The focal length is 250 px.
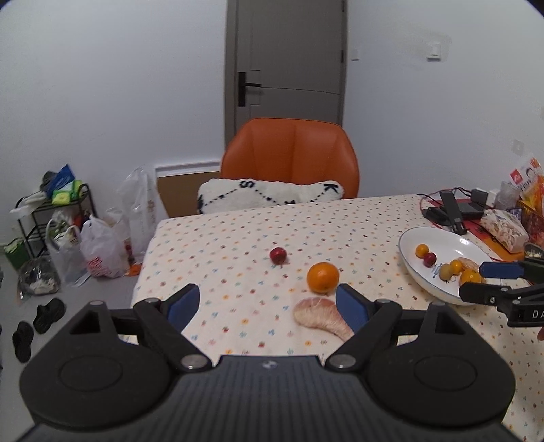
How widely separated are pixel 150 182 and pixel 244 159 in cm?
87.0

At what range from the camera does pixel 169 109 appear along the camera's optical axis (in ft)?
4.659

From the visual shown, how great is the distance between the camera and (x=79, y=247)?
3.877ft

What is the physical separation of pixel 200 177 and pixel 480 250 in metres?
1.565

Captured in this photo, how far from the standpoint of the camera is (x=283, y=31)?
4.387 feet

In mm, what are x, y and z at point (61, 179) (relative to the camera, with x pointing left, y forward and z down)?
(1393, 1251, -324)

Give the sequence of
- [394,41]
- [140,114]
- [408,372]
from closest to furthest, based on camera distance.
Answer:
[408,372] → [394,41] → [140,114]

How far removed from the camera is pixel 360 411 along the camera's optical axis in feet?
0.135

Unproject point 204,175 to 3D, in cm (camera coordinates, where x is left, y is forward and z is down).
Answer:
(42.6, 161.5, -34.0)

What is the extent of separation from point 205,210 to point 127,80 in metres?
1.208

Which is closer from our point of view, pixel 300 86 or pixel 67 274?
pixel 67 274

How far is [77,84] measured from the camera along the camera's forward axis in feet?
3.603

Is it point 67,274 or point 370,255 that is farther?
point 67,274

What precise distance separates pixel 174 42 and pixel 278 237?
1.530 meters

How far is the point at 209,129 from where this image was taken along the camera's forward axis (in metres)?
1.568

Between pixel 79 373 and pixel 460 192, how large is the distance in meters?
1.063

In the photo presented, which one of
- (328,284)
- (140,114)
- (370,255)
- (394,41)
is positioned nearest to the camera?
(328,284)

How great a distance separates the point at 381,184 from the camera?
148.5 centimetres

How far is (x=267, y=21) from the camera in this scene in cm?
127.6

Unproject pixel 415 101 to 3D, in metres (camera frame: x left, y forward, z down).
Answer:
(-0.787, 1.066, -0.676)

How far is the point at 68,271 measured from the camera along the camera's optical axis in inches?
46.84

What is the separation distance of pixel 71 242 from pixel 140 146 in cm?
77.0

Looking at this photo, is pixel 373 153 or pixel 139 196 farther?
pixel 373 153
